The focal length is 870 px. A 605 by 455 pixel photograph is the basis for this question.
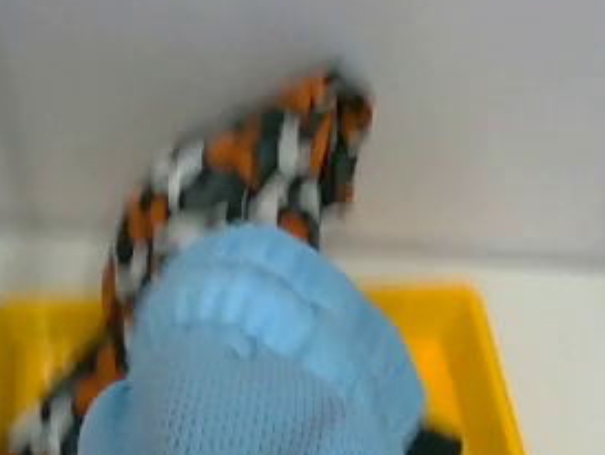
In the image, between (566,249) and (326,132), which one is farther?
(566,249)

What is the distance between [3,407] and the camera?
1.860ft

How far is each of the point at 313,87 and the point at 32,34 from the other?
200mm

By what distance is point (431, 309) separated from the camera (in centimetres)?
70.3

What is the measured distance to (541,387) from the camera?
0.74 metres

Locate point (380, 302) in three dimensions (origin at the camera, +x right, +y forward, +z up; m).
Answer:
(0.059, 0.685, -0.059)

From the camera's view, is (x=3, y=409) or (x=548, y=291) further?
(x=548, y=291)

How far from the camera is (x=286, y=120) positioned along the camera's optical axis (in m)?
0.60

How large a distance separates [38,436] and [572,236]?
0.53 meters

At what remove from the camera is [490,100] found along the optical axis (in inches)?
26.75

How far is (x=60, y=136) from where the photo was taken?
0.68 meters

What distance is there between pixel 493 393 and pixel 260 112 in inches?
10.65

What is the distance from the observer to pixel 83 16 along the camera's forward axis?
1.936 feet

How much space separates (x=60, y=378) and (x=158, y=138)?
0.747ft

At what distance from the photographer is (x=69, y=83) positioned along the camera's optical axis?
63.9 centimetres

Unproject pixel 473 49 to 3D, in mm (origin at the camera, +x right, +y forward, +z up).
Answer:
(118, 636, 125)

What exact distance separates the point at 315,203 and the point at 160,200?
11.6 centimetres

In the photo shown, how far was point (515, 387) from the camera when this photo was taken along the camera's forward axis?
2.416 ft

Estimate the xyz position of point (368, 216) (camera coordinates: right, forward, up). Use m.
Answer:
(0.057, 0.789, 0.010)

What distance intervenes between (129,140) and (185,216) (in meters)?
0.16
